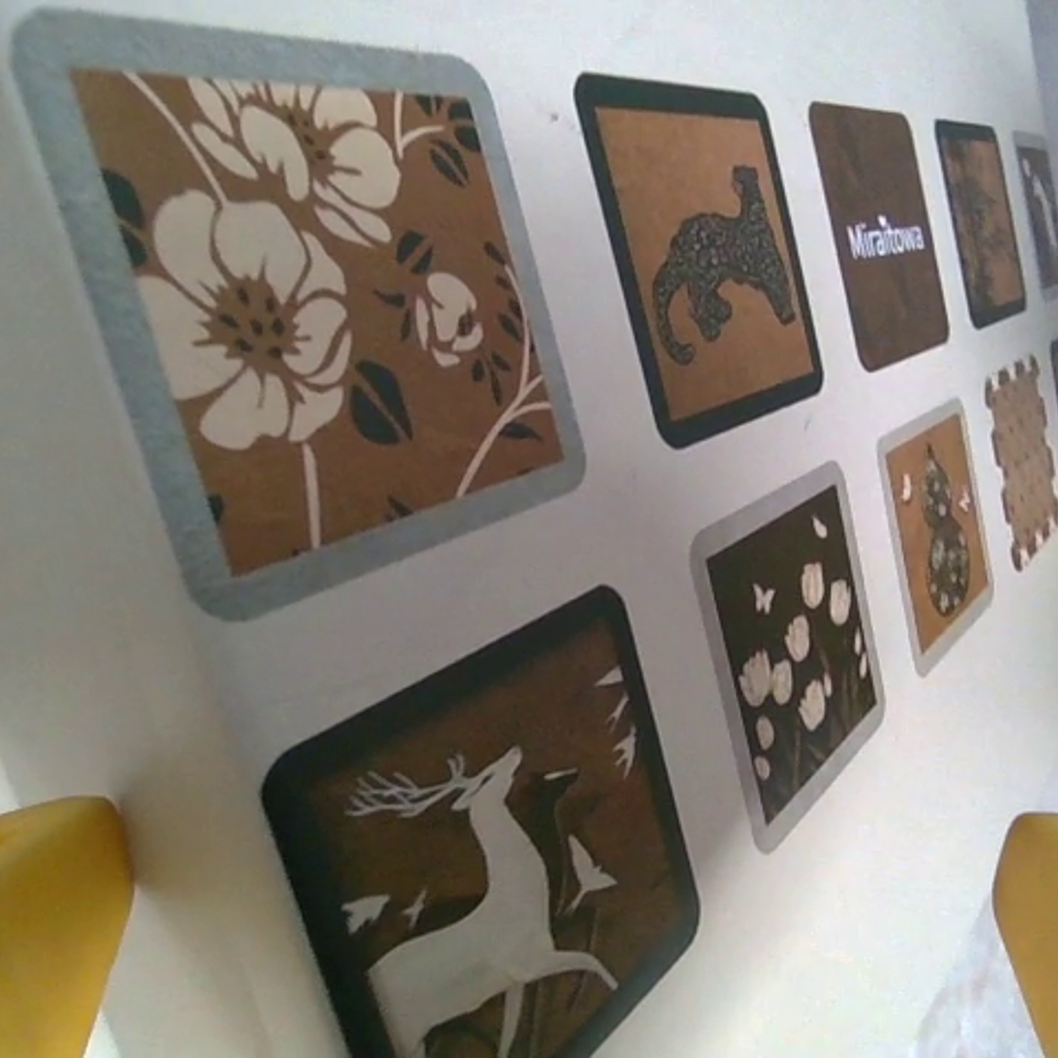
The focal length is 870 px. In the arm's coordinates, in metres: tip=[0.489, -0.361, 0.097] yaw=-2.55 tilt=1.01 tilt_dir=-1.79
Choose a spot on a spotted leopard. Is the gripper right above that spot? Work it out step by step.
Spotted leopard: pixel (706, 254)
Going straight down, the gripper lands at: (542, 848)
Gap right in the picture ≈ 0.027 m
Gap up in the picture ≈ 0.080 m
Picture right, in the arm's axes = (cos(yaw), sin(yaw)) = (cos(-2.55), sin(-2.55)) = (-0.830, -0.558)
Picture up, in the arm's axes = (-sin(yaw), cos(yaw)) = (0.558, -0.830)
Move = gap right × picture right + gap up × picture up = 0.027 × (-0.830, -0.558) + 0.080 × (0.558, -0.830) = (0.022, -0.081) m
New position = tip + move = (0.489, -0.361) + (0.022, -0.081) = (0.511, -0.442) m
Length of the move = √(0.022² + (-0.081)²) = 0.084 m
Lined up (within 0.02 m)? 0.084 ≥ 0.02, so no
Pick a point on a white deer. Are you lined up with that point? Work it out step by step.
White deer: pixel (512, 900)
Going straight down, the gripper lands at: (542, 848)
Gap right in the picture ≈ -0.003 m
Gap up in the picture ≈ -0.005 m
Picture right, in the arm's axes = (cos(yaw), sin(yaw)) = (cos(-2.55), sin(-2.55)) = (-0.830, -0.558)
Picture up, in the arm's axes = (-sin(yaw), cos(yaw)) = (0.558, -0.830)
Move = gap right × picture right + gap up × picture up = -0.003 × (-0.830, -0.558) + (-0.005) × (0.558, -0.830) = (0.000, 0.006) m
New position = tip + move = (0.489, -0.361) + (0.000, 0.006) = (0.489, -0.355) m
Length of the move = √(0.000² + 0.006²) = 0.006 m
Lined up (within 0.02 m)? 0.006 < 0.02, so yes
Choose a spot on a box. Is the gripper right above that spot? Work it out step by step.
Box: pixel (904, 882)
Going straight down, the gripper lands at: (542, 848)
Gap right in the picture ≈ 0.085 m
Gap up in the picture ≈ -0.016 m
Picture right, in the arm's axes = (cos(yaw), sin(yaw)) = (cos(-2.55), sin(-2.55)) = (-0.830, -0.558)
Picture up, in the arm's axes = (-sin(yaw), cos(yaw)) = (0.558, -0.830)
Move = gap right × picture right + gap up × picture up = 0.085 × (-0.830, -0.558) + (-0.016) × (0.558, -0.830) = (-0.079, -0.034) m
New position = tip + move = (0.489, -0.361) + (-0.079, -0.034) = (0.410, -0.395) m
Length of the move = √((-0.079)² + (-0.034)²) = 0.086 m
Lined up (within 0.02 m)? 0.086 ≥ 0.02, so no
